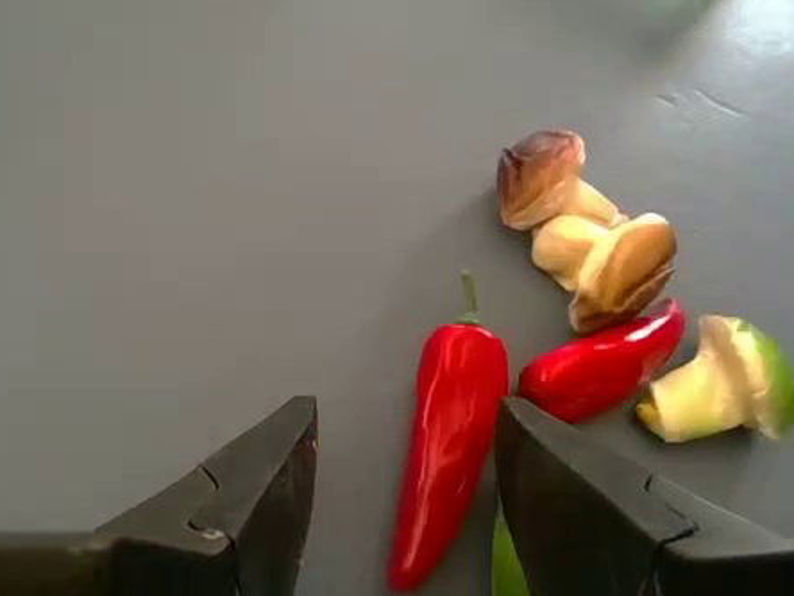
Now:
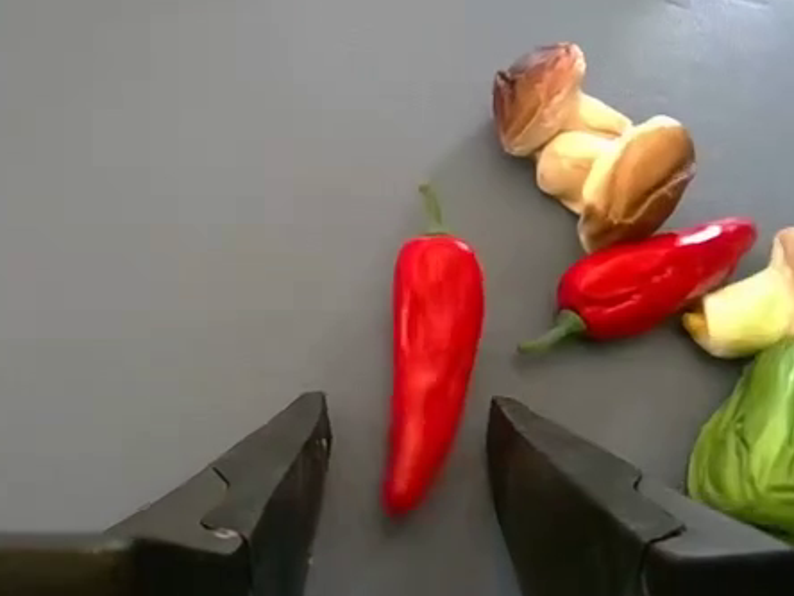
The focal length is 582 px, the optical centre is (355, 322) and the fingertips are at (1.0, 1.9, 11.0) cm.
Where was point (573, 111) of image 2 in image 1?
[571, 197]
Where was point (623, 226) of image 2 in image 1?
[612, 314]
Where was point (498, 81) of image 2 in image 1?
[504, 158]
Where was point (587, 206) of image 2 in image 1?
[581, 291]
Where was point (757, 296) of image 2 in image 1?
[697, 385]
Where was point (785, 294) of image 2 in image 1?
[721, 383]
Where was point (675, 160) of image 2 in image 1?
[661, 256]
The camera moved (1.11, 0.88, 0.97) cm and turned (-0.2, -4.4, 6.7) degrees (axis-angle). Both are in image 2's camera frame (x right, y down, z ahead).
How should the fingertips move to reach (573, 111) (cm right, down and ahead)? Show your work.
Match in image 1: (571, 197)
Lens distortion: small
Without the rotation = (571, 197) rotated by (0.2, 4.4, -6.7) degrees = (607, 163)
Shift in y = 163 - 111 = 52 px
Pixels from centre = 163 - 322 = -159 px
Depth = (focal length * move down - pixels from centre * move ahead) / shift = (582 * 0.88 - (-159) * 0.97) / 52 = (512.16 - (-154.23)) / 52 = 666.39 / 52 = 12.8 cm
Right of the camera = (x - centre x) * depth / focal length = (573 - 355) * 12.8 / 582 = 4.8 cm
Down from the camera = (y - centre y) * depth / focal length = (111 - 322) * 12.8 / 582 = -4.6 cm
Offset = (right, down, depth) - fingertips = (4.8, -4.6, 12.8) - (1.0, 1.9, 11.0) = (3.8, -6.5, 1.8) cm
Between the fingers? no
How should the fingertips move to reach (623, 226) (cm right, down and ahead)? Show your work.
Match in image 1: (612, 314)
Lens distortion: small
Without the rotation = (612, 314) rotated by (0.2, 4.4, -6.7) degrees = (664, 278)
Shift in y = 278 - 226 = 52 px
Pixels from centre = 278 - 322 = -44 px
Depth = (focal length * move down - pixels from centre * move ahead) / shift = (582 * 0.88 - (-44) * 0.97) / 52 = (512.16 - (-42.68)) / 52 = 554.84 / 52 = 10.7 cm
Right of the camera = (x - centre x) * depth / focal length = (623 - 355) * 10.7 / 582 = 4.9 cm
Down from the camera = (y - centre y) * depth / focal length = (226 - 322) * 10.7 / 582 = -1.8 cm
Offset = (right, down, depth) - fingertips = (4.9, -1.8, 10.7) - (1.0, 1.9, 11.0) = (3.9, -3.7, -0.3) cm
Between the fingers? no
